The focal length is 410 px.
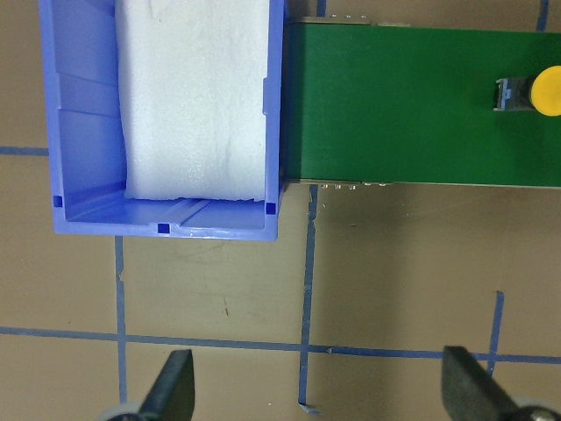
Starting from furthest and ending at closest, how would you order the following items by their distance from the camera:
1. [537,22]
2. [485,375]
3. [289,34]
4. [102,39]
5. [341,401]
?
[341,401] > [537,22] > [102,39] > [289,34] > [485,375]

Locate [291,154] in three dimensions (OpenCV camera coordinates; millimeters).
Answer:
(9, -58, 407)

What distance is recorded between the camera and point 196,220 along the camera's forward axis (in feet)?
1.266

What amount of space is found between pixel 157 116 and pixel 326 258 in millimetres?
259

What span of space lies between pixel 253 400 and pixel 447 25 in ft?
1.705

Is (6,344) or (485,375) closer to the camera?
(485,375)

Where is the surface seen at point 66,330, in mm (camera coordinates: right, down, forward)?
(-287, 156, 537)

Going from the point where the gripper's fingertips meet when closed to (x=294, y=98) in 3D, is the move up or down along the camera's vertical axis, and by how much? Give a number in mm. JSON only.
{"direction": "up", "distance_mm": 168}

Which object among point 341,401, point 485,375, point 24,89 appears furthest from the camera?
point 341,401

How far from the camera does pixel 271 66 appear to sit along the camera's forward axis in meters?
0.331

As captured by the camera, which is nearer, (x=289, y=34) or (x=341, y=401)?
(x=289, y=34)

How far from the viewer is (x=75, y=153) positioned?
379mm

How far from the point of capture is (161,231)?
0.368 meters

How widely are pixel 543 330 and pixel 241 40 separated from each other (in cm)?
50.6

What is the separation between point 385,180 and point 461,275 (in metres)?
0.188

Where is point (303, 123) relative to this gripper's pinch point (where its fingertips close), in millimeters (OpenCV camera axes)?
(8, -145, 241)

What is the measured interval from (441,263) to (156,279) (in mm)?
358

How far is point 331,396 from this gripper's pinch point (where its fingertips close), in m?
0.427

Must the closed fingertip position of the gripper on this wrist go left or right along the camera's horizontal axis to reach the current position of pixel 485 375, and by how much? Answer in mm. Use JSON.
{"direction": "right", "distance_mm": 48}

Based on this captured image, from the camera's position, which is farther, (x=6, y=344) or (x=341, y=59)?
(x=6, y=344)

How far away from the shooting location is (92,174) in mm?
407

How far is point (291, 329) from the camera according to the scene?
1.723 feet

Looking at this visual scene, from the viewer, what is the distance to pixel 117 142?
0.454m

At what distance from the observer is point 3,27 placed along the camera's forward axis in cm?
46.8

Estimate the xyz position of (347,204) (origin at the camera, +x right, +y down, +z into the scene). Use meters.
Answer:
(0.079, -0.009, 0.493)

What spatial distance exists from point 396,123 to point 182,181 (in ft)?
0.784

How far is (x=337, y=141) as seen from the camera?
40.4 centimetres
